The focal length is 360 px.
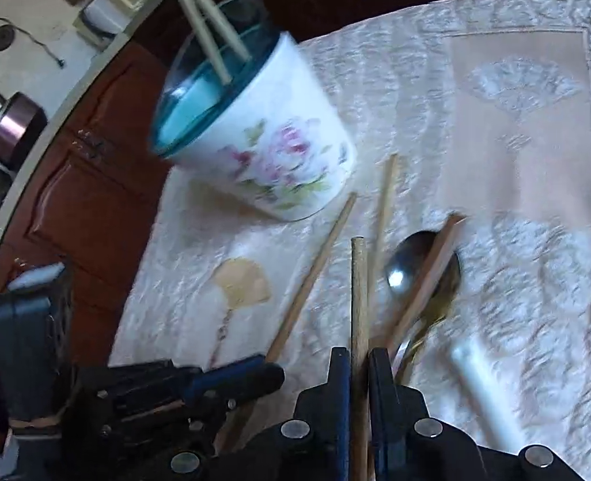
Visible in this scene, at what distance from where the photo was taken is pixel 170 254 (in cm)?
38.7

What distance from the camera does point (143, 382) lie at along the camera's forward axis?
191 mm

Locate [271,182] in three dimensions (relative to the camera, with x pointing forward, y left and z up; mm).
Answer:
(232, 16, 38)

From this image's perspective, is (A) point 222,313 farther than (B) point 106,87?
No

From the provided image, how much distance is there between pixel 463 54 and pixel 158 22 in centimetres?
119.3

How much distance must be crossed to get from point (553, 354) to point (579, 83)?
0.163m

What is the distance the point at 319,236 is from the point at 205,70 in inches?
6.54

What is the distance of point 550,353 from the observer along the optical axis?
120 millimetres

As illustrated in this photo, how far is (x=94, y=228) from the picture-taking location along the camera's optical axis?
1108 millimetres

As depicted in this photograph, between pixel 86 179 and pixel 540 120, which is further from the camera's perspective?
pixel 86 179

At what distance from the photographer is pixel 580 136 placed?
0.146 meters

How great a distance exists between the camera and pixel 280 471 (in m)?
0.064

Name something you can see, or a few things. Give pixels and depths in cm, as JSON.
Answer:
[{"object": "floral cup", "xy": [279, 148], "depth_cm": 21.3}]

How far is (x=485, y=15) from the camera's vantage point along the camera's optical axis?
0.604 feet

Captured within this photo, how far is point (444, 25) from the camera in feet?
0.680

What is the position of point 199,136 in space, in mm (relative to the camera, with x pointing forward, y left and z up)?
(190, 56, 59)

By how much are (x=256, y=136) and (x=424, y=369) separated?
0.156 meters

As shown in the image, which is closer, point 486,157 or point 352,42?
point 486,157
